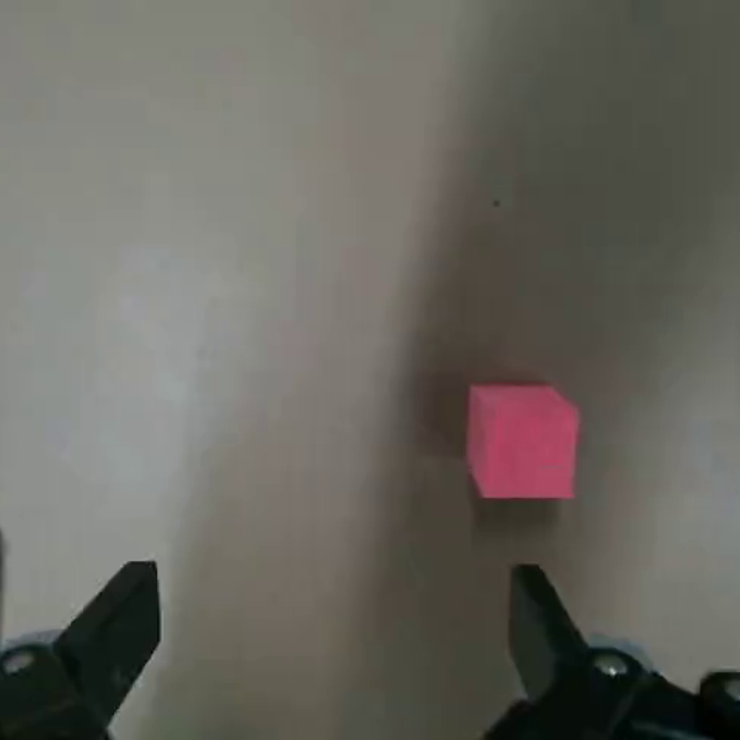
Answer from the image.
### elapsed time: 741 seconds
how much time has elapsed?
741 seconds

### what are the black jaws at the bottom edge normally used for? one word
gripping

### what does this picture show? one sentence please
a pink cube sits on a plain greyish surface, with the black fingers of a gripper showing at the bottom of the view.

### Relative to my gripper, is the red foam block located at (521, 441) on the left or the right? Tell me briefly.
From what I can see, right.

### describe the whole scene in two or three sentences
the camera looks down at a plain, pale greyish surface with soft shadows across it. a single pink cube rests right of centre, and two black gripper fingers poke in from the bottom corners. apart from a small dark speck, the rest of the surface looks bare.

